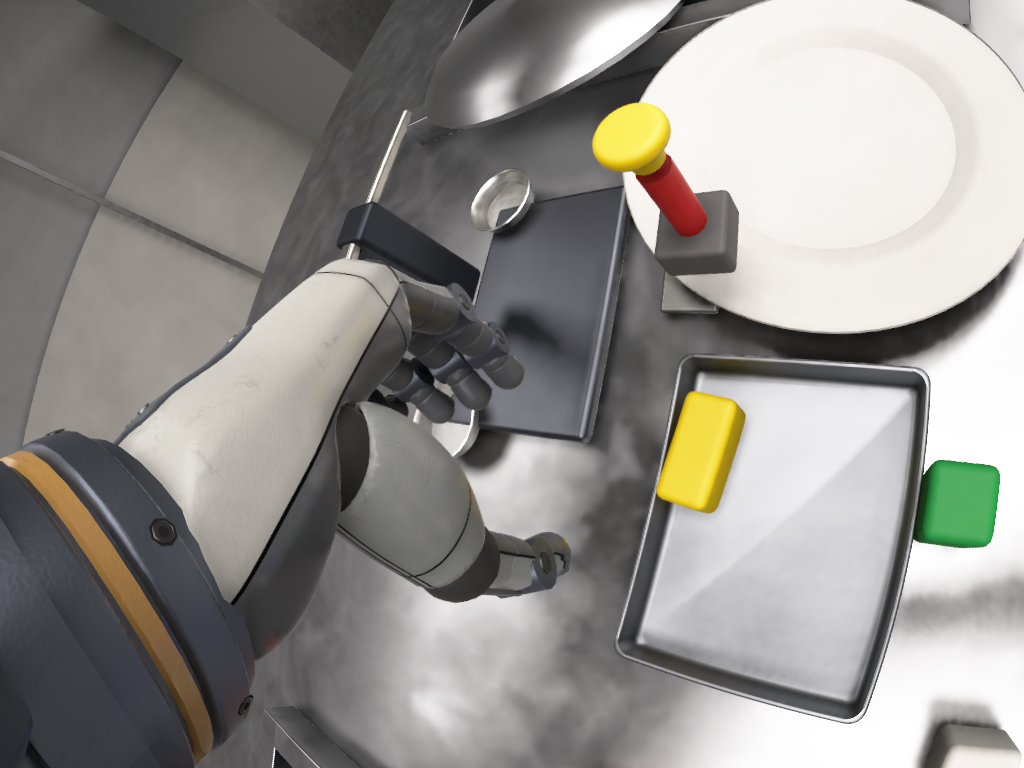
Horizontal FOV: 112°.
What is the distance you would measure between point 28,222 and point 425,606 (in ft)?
8.138

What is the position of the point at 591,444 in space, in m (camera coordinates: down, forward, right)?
(0.036, 0.309, 0.048)

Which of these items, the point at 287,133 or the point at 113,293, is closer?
the point at 113,293

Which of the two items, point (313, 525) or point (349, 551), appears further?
point (349, 551)

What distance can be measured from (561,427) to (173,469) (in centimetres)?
25.9

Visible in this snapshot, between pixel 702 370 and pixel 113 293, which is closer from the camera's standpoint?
pixel 702 370

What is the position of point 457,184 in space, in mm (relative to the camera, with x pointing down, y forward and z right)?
(-193, 481, -53)

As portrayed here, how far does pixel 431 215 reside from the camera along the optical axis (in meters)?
0.491

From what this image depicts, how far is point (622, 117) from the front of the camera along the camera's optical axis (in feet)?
0.550

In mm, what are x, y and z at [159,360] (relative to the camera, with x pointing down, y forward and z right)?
(-108, 2024, -1614)

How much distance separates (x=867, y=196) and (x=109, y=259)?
2.562 metres

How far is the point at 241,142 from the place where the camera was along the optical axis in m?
2.230

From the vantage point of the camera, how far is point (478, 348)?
0.631 ft

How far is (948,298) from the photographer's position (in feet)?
0.571

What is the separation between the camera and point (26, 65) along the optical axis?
1.313m

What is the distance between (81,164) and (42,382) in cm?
98.7

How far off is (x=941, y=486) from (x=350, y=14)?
2.382m

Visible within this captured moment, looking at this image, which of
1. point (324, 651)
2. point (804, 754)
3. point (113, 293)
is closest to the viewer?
point (804, 754)

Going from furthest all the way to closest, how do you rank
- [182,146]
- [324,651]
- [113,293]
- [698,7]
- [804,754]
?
[182,146] > [113,293] > [324,651] > [698,7] > [804,754]

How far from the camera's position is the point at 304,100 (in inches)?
78.38

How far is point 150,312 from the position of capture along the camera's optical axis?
197.5cm

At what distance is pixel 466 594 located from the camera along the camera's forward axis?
12.0cm

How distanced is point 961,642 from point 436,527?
0.238 m
